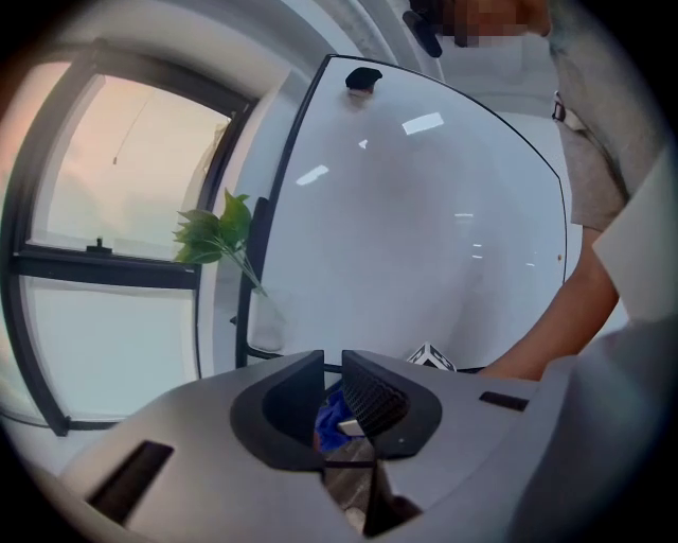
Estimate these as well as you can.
Input: How much distance lies between the glossy whiteboard at pixel [423, 212] and the point at [447, 220], point to point?
Options: 5 centimeters | 6 centimeters
Output: 6 centimeters
Input: Is the distance from the camera to the point at [321, 374] greater than the distance to the point at [447, 220]?
Options: No | Yes
Output: No
Input: What's the as-the-crow-flies distance from the point at [321, 374] to the point at [380, 150]?
Options: 27 centimeters | 40 centimeters
Output: 40 centimeters
Input: How far from the camera would you say the glossy whiteboard at pixel [423, 212] is?
Options: 58 centimeters | 9 centimeters | 16 centimeters | 31 centimeters
Output: 31 centimeters
Input: Need depth of the point at [380, 150] from the camera.
Options: 29 centimeters | 7 centimeters | 14 centimeters | 3 centimeters
Output: 29 centimeters
Input: the depth at the point at [268, 195]?
Options: 29 centimeters | 60 centimeters
Output: 29 centimeters
